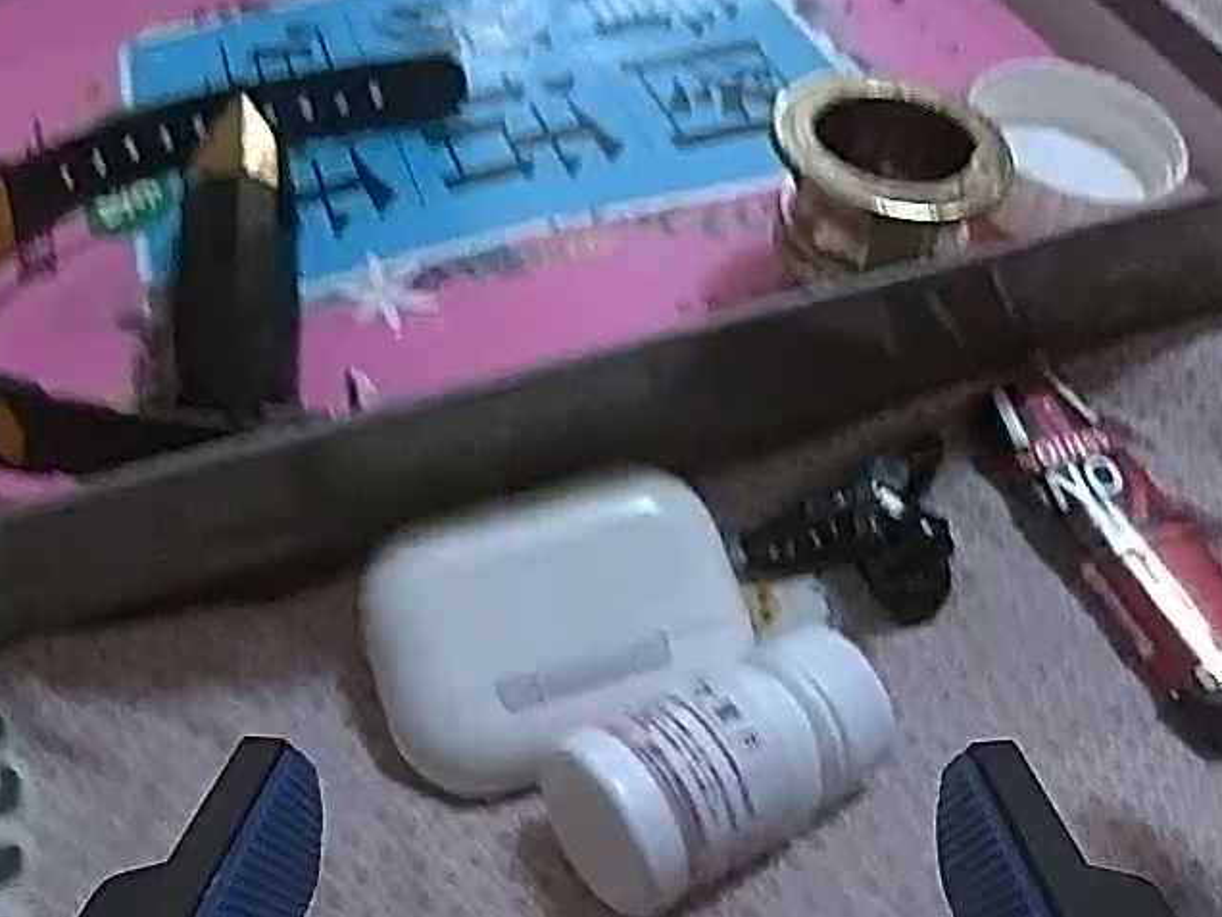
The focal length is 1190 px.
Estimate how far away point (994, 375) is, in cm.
22.2
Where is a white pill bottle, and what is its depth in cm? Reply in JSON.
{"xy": [715, 766], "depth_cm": 15.4}
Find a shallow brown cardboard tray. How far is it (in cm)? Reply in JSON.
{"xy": [546, 481], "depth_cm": 19.1}
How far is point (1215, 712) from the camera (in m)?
0.180
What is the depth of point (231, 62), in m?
0.272
